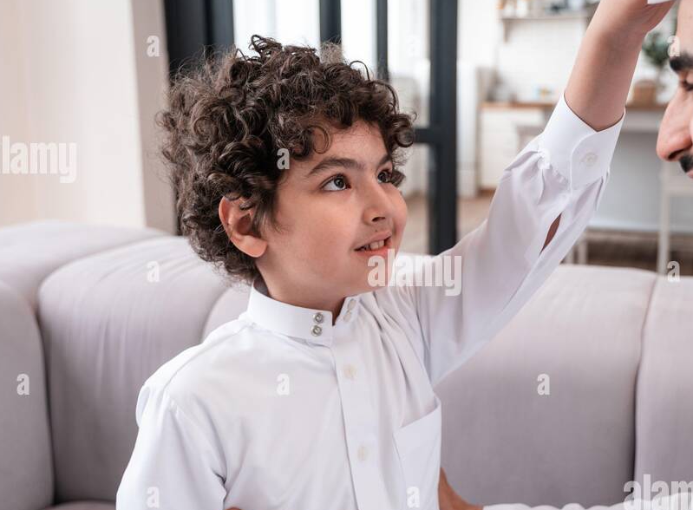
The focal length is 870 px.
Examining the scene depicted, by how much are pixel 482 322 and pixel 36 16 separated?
10.1ft

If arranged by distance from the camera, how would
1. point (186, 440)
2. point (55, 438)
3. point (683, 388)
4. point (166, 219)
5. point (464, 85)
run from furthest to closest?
point (464, 85), point (166, 219), point (55, 438), point (683, 388), point (186, 440)

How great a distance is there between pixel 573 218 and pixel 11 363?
1.14 meters

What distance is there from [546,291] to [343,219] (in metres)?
0.81

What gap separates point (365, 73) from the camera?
1.20m

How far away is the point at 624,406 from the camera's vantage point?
146cm

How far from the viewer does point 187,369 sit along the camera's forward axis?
3.41 feet

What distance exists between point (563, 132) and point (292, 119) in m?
0.32

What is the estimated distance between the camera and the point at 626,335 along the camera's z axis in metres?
1.52

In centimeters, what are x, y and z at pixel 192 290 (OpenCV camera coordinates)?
(-31, 7, 180)

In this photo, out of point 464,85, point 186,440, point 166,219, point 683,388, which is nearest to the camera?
point 186,440

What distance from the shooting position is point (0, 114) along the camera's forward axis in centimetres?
369

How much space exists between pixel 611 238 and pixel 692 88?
6207 mm

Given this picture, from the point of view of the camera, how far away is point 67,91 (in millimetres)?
3676

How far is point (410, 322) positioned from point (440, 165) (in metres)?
1.98

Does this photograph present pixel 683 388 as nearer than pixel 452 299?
No

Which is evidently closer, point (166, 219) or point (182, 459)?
point (182, 459)

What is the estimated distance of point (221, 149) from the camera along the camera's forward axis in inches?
42.9

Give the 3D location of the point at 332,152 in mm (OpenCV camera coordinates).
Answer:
(-15, -119, 1037)

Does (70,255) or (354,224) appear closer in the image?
(354,224)

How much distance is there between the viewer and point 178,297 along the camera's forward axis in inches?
70.5

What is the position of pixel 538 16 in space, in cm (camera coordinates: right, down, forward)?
(212, -262, 969)

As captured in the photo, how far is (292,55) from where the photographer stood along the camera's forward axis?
112cm
